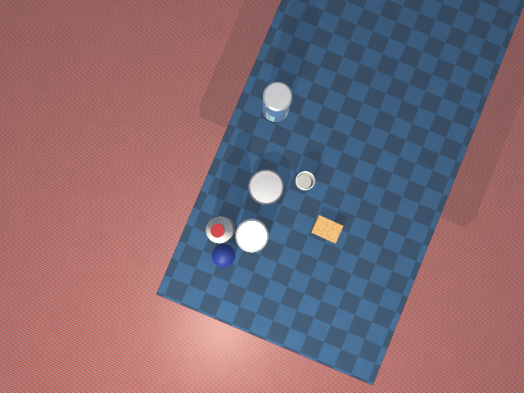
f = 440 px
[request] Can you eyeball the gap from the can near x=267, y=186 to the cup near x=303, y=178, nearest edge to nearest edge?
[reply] About 30 mm
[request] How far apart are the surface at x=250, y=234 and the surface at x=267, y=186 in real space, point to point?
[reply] About 141 mm
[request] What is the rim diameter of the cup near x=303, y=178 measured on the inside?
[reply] About 41 mm
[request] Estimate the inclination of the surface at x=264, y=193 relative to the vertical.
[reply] About 90 degrees
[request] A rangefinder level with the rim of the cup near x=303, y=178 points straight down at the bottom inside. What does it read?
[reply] About 31 mm
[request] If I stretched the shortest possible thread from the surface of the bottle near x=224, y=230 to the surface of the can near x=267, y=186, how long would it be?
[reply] About 74 mm
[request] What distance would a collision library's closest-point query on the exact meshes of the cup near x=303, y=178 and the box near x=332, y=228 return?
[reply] About 67 mm
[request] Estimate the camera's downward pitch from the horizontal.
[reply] About 87 degrees
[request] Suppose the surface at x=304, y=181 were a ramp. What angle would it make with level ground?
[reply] About 0 degrees
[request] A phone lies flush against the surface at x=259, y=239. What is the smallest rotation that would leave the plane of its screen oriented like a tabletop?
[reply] About 0 degrees
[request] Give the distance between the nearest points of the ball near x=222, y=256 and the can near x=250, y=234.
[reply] About 20 mm
